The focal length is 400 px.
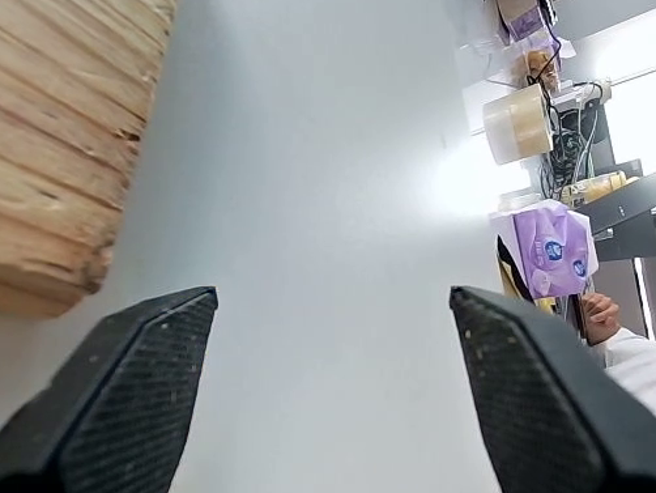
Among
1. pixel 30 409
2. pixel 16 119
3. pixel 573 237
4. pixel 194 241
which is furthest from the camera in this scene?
pixel 573 237

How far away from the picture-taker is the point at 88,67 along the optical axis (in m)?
0.095

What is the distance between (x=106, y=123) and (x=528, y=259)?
501 millimetres

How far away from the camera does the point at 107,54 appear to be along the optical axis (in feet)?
0.327

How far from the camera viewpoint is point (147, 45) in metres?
0.109

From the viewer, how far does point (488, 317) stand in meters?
0.077

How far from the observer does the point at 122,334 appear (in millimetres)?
68

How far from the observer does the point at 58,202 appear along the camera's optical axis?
0.080 meters

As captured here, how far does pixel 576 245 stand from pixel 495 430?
0.472 m

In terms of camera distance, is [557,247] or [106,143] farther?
[557,247]

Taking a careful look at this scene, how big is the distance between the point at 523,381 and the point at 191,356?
66mm

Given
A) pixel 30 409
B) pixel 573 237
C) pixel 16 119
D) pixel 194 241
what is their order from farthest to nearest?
pixel 573 237
pixel 194 241
pixel 16 119
pixel 30 409

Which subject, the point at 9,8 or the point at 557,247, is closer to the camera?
the point at 9,8

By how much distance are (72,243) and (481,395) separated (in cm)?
8.8

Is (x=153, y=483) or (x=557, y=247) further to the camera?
(x=557, y=247)

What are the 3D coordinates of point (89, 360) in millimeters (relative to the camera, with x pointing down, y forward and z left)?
(18, 63, 37)

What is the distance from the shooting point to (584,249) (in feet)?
1.518

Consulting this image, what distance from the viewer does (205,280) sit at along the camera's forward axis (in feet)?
0.380

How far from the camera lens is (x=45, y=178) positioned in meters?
0.080

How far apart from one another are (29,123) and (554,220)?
51.2 centimetres

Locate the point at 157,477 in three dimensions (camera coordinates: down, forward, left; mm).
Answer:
(41, 70, 30)

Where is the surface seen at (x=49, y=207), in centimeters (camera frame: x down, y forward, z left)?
(-0.7, 7.9, 5.2)
